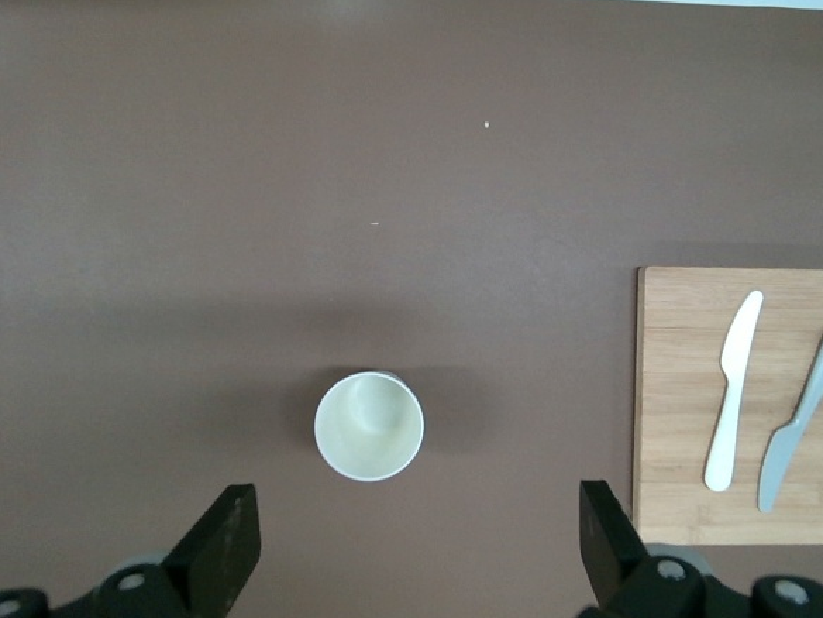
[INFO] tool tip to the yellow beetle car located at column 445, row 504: no yellow beetle car in view
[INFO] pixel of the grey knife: column 803, row 415
